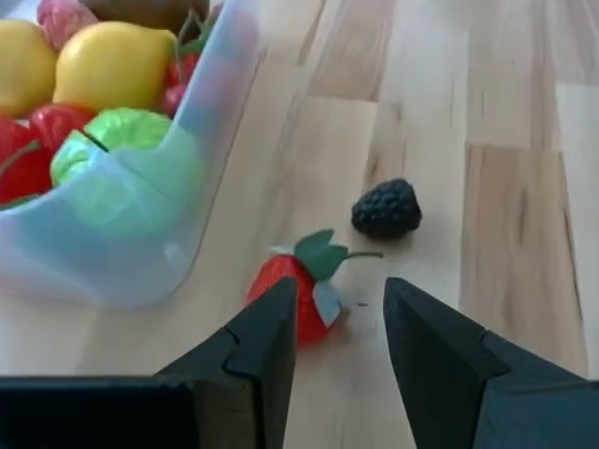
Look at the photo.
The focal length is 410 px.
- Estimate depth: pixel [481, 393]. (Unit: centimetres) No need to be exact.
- 6 cm
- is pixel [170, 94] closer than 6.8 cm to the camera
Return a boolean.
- false
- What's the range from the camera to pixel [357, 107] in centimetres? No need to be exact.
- 20 cm
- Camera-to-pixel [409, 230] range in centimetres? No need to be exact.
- 15 cm
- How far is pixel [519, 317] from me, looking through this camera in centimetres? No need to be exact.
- 14 cm
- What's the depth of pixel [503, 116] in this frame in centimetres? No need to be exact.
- 19 cm
